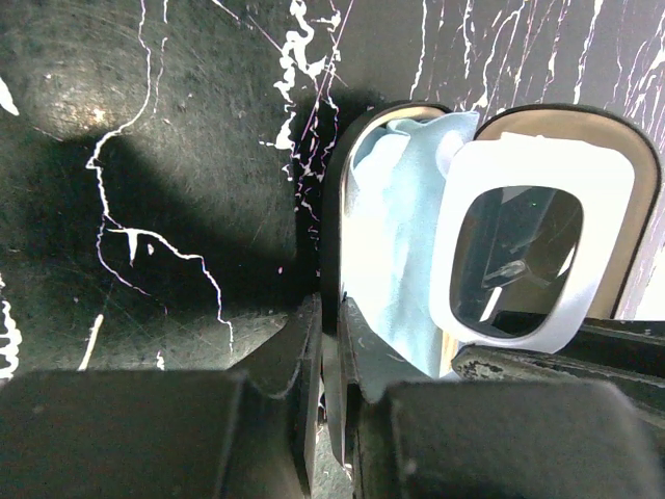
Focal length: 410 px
Between the cloth at (x=390, y=238) and the spot at (x=72, y=345), the lens is nearest to the spot at (x=72, y=345).
Between the spot at (x=267, y=140) and the spot at (x=30, y=221), the nearer to the camera turns out to be the spot at (x=30, y=221).
The distance from the camera to the spot at (x=526, y=367) is 114 mm.
